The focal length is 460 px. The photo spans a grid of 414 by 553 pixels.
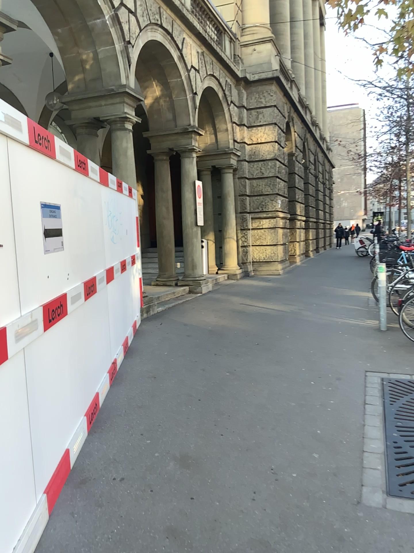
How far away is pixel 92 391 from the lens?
382 centimetres

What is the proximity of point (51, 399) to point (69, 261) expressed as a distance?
93 cm

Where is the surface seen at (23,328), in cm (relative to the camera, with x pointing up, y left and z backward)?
(-28, 89, -223)

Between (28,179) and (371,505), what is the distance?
99.2 inches

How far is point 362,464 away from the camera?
2941 mm

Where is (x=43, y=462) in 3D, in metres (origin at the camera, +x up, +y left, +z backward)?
(-1.03, 0.88, -2.47)

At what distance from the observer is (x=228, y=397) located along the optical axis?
410 centimetres

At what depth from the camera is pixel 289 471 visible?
288cm

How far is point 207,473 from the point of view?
2.87 metres

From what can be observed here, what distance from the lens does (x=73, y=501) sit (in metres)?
2.61

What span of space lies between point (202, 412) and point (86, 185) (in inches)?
82.7

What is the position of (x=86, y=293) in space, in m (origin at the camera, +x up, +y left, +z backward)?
(-0.19, 0.95, -3.67)

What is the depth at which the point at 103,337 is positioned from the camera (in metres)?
4.41

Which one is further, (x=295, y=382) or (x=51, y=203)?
(x=295, y=382)

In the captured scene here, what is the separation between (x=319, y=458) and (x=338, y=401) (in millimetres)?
993

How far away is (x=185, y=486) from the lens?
2.73 meters

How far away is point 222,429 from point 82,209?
200 centimetres

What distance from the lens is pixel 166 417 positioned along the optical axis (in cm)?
372

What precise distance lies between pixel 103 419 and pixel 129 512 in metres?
1.27
